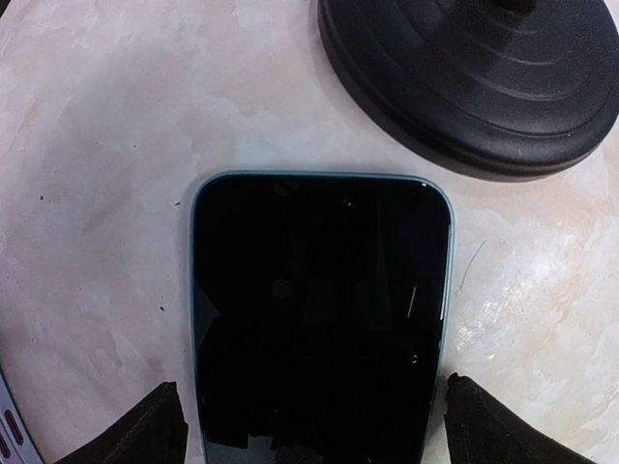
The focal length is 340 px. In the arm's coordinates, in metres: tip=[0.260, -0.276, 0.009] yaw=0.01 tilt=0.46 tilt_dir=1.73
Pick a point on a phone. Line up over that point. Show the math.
Phone: pixel (323, 270)
Where the gripper would land: (314, 401)
Error right in the picture ≈ 0.003 m
Error up in the picture ≈ 0.040 m
Picture right, in the arm's axes = (cos(yaw), sin(yaw)) = (cos(0.01), sin(0.01)) = (1.000, 0.010)
Picture up, in the arm's axes = (-sin(yaw), cos(yaw)) = (-0.010, 1.000)
Move = error right · picture right + error up · picture up = 0.003 · (1.000, 0.010) + 0.040 · (-0.010, 1.000) = (0.003, 0.040) m
Target = tip + move = (0.260, -0.276) + (0.003, 0.040) = (0.263, -0.236) m
Distance to move = √(0.003² + 0.040²) = 0.040 m
Lined up before the move (within 0.02 m)? 0.040 ≥ 0.02, so no
